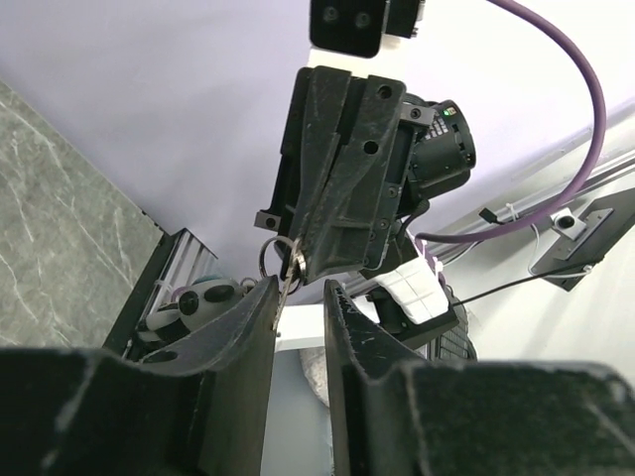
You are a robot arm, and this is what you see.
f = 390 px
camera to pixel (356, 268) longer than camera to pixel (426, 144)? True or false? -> false
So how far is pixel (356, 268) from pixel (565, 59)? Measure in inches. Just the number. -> 25.1
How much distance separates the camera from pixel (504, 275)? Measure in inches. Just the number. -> 36.1
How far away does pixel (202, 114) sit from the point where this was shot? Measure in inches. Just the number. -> 24.5
